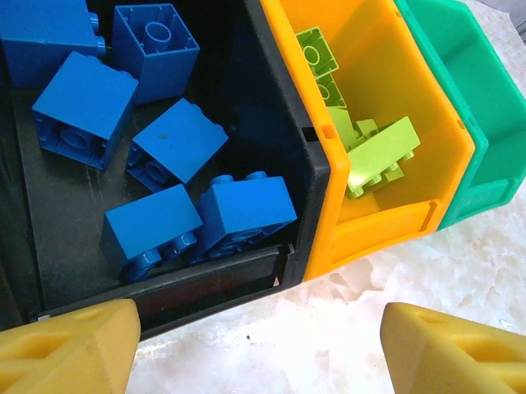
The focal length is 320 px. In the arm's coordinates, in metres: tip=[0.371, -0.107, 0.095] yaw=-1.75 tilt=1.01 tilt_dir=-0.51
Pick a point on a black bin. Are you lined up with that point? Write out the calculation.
Black bin: at (275, 123)
Spot straight below the gripper: (183, 336)
Error right in the image ≈ 0.011 m
Error up in the image ≈ 0.083 m
Image right, in the arm's axes = (cos(yaw), sin(yaw)) = (cos(-1.75), sin(-1.75)) = (-0.178, -0.984)
Image up, in the arm's axes = (-sin(yaw), cos(yaw)) = (0.984, -0.178)
Move = error right * image right + error up * image up = 0.011 * (-0.178, -0.984) + 0.083 * (0.984, -0.178) = (0.080, -0.026) m
New position = tip + move = (0.371, -0.107) + (0.080, -0.026) = (0.451, -0.133) m
Length of the move = sqrt(0.080^2 + (-0.026)^2) = 0.084 m
Lined up (within 0.02 m)? 0.084 >= 0.02, so no
